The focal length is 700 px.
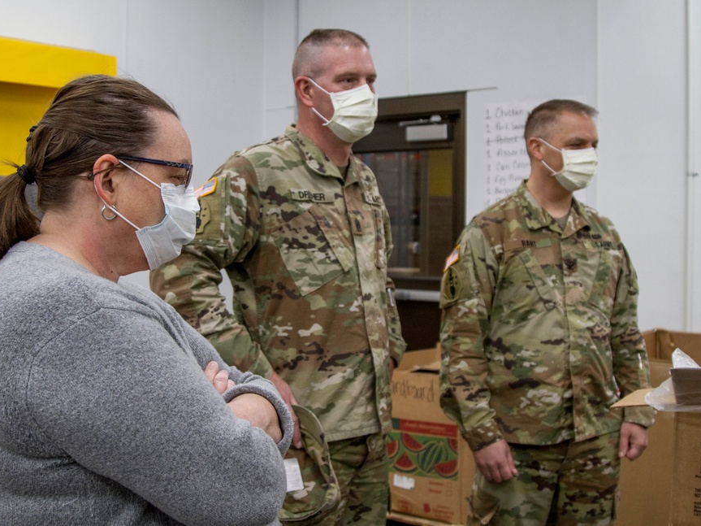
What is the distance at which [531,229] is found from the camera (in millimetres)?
2256

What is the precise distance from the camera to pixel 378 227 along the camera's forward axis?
7.18ft

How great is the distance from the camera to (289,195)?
1.94 m

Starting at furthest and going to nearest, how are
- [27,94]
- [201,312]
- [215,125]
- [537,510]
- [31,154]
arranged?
1. [215,125]
2. [27,94]
3. [537,510]
4. [201,312]
5. [31,154]

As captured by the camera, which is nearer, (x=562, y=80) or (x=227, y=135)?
(x=562, y=80)

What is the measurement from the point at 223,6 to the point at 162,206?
4.02 meters

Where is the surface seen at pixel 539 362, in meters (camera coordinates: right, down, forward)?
(0.58, 0.30, 2.16)

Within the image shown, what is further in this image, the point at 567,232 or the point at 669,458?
the point at 669,458

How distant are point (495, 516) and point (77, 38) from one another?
10.8ft

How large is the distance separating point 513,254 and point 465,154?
206cm

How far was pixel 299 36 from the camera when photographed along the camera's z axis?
4890 millimetres

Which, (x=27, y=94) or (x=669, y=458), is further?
(x=27, y=94)

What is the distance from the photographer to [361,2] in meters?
4.58

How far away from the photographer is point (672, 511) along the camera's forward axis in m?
1.54

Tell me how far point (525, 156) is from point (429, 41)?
969 mm

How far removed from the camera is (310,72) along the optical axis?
2.14 m

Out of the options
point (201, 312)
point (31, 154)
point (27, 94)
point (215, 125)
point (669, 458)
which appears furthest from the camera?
point (215, 125)

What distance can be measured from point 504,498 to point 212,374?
51.3 inches

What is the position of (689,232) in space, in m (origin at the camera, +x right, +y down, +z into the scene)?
(1.63, -0.14, 3.40)

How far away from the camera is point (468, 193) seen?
4.17m

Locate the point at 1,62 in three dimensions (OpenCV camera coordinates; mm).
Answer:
(-1724, -991, 3391)

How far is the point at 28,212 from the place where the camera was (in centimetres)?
101

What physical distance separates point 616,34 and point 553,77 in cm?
38
